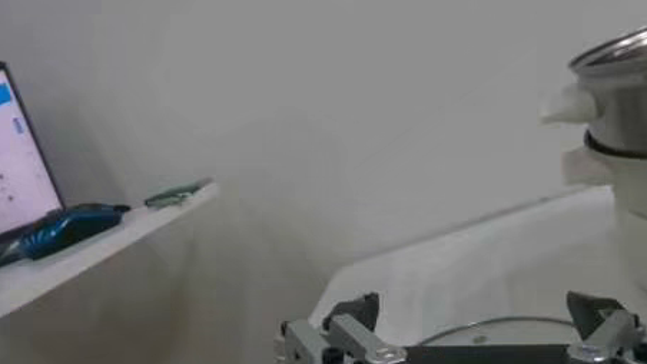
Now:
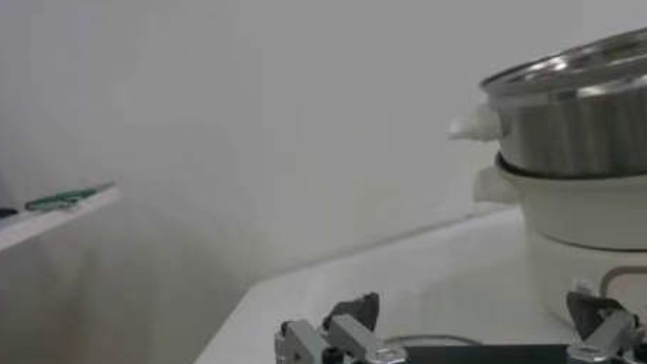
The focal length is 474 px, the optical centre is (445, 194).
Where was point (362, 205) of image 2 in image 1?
[438, 191]
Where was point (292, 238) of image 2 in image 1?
[372, 226]
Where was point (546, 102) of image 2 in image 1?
[641, 82]
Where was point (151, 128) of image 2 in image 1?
[239, 127]
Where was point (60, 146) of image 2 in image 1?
[162, 148]
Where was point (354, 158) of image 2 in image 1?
[428, 146]
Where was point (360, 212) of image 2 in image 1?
[435, 199]
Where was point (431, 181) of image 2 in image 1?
[505, 165]
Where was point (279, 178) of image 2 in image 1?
[358, 168]
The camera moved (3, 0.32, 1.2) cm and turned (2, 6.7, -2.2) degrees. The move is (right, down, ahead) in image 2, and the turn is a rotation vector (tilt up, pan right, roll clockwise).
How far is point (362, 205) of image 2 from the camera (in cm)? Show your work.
Same point in image 1: (438, 191)
Lens distortion: small
Corrected for the turn = (438, 191) rotated by (-2, -6.7, 2.2) degrees = (382, 206)
Disparity in x = 382 - 362 = 20 px
Pixels from centre = 382 - 445 = -63 px
Depth = (focal length * move right - pixels from centre * move ahead) / disparity = (474 * 3 - (-63) * 1.2) / 20 = (1422 - (-75.6)) / 20 = 1497.6 / 20 = 74.9 cm
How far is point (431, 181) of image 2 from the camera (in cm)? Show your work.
Same point in image 1: (505, 165)
Lens distortion: small
Corrected for the turn = (505, 165) rotated by (-2, -6.7, 2.2) degrees = (450, 183)
Disparity in x = 450 - 431 = 19 px
Pixels from centre = 450 - 445 = 5 px
Depth = (focal length * move right - pixels from centre * move ahead) / disparity = (474 * 3 - 5 * 1.2) / 19 = (1422 - 6) / 19 = 1416 / 19 = 74.5 cm
